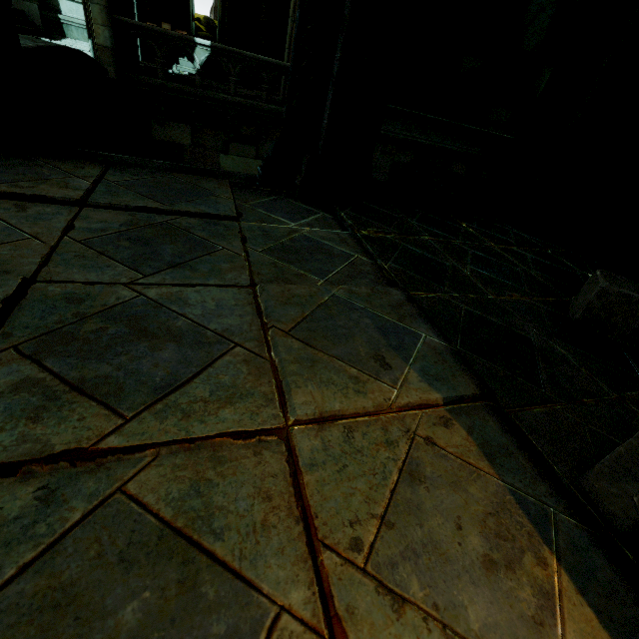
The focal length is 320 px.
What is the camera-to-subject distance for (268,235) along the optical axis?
237 centimetres

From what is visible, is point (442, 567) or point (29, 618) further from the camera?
point (442, 567)

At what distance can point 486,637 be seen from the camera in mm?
791

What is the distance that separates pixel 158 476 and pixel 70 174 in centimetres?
250

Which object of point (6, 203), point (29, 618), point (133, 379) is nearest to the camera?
point (29, 618)

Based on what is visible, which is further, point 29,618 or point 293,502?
point 293,502

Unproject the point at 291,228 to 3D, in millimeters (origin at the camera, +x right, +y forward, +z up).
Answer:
(-229, 2568, 734)

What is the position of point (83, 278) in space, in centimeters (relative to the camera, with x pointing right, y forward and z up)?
(-114, 154, 20)

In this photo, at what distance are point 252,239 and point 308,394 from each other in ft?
4.65

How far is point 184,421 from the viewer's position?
1.07m

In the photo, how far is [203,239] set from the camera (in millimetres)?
2104

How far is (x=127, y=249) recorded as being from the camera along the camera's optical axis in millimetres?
1817

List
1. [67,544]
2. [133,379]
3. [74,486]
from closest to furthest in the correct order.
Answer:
[67,544] < [74,486] < [133,379]

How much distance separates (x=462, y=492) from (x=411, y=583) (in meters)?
0.35

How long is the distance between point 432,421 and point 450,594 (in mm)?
561

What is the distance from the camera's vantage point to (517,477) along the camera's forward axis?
117 centimetres

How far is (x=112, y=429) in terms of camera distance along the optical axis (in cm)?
100

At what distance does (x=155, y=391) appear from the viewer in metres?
1.13

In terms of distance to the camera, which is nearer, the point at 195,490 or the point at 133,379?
the point at 195,490

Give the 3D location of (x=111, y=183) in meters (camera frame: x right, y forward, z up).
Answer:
(-1.57, 2.41, 1.03)

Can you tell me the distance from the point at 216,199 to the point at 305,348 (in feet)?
5.96

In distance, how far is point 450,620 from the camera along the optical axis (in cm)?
80

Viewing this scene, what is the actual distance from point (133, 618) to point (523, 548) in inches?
42.3
